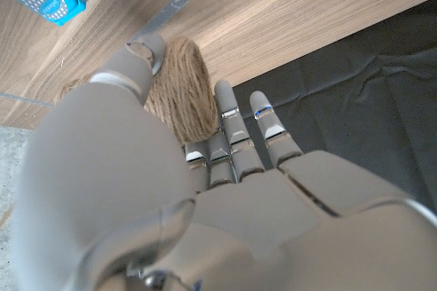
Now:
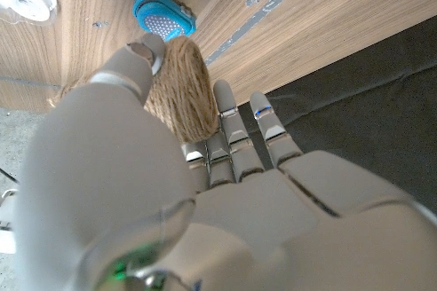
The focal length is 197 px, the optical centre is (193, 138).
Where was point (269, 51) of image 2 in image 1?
hidden
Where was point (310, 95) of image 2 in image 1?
hidden
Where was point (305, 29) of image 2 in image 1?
[218, 39]
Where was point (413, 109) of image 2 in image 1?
[306, 127]
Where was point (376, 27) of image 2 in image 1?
[278, 49]
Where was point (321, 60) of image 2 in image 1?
[236, 77]
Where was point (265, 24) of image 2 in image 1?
[176, 24]
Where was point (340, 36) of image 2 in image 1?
[250, 54]
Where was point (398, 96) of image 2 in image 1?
[296, 114]
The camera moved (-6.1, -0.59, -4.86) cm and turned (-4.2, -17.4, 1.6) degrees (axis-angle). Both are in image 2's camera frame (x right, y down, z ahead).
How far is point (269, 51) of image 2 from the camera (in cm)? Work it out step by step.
Same point in image 1: hidden, so can't triangulate
Depth ~ 40.3 cm
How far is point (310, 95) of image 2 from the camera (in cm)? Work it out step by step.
Same point in image 1: hidden, so can't triangulate
Depth ~ 49.3 cm
